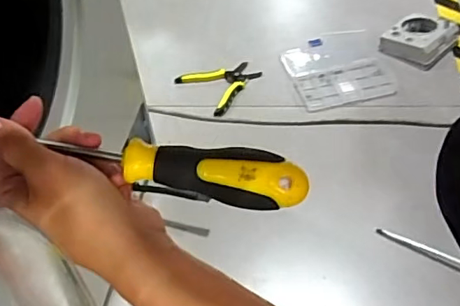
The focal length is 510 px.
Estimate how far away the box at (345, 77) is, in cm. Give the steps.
Opposite edges: (291, 82), (386, 63)
Physical span: about 19.4 cm
Span in the image = sqrt((386 - 291)^2 + (82 - 63)^2) = 97 px
Depth = focal length * physical span / span in the image = 510 * 19.4 / 97 = 102.0 cm
